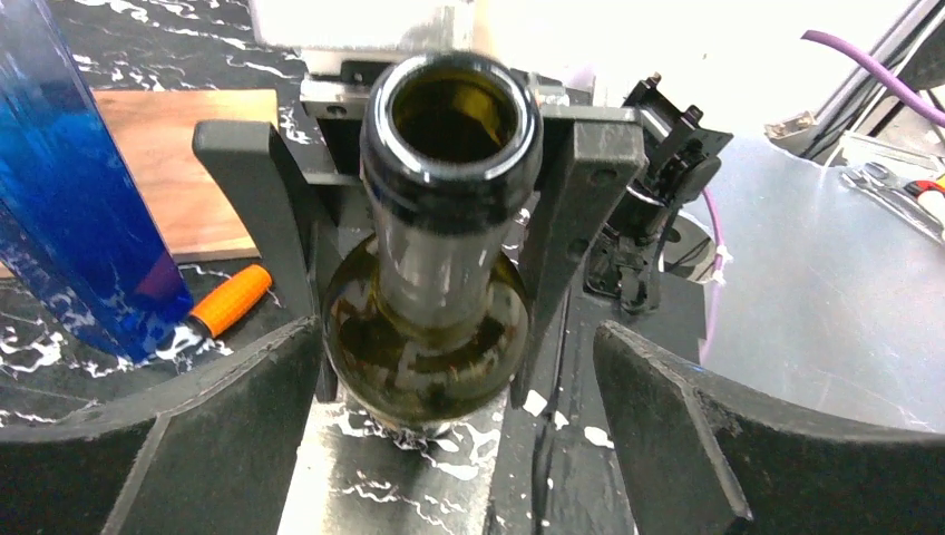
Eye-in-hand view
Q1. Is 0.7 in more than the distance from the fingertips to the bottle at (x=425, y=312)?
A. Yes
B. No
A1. B. No

